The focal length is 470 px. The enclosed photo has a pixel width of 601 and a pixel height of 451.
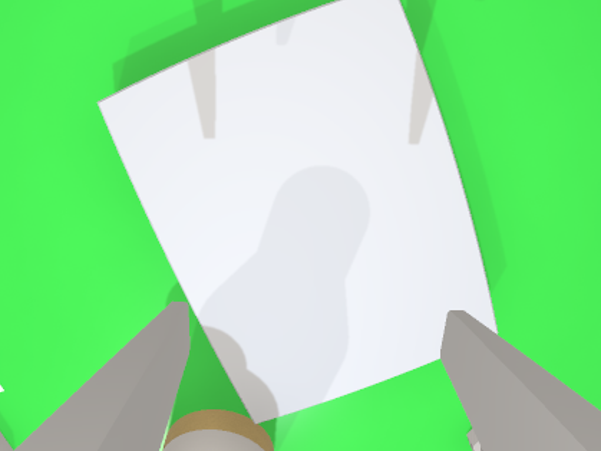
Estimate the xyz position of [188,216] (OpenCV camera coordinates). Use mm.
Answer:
(-39, -3, 159)

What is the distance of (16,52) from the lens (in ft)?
0.518

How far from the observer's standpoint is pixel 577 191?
18.7 cm

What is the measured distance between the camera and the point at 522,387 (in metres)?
0.068

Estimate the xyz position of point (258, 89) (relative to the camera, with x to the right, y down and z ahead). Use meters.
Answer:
(-0.013, -0.044, 0.149)

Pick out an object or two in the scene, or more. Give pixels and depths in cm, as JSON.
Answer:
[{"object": "box", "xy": [307, 201], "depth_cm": 16.0}]

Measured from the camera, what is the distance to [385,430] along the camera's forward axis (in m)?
0.214

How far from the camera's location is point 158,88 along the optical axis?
147 mm

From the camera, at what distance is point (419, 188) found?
0.529 feet

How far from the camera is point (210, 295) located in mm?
168

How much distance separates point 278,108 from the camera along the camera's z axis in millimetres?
151
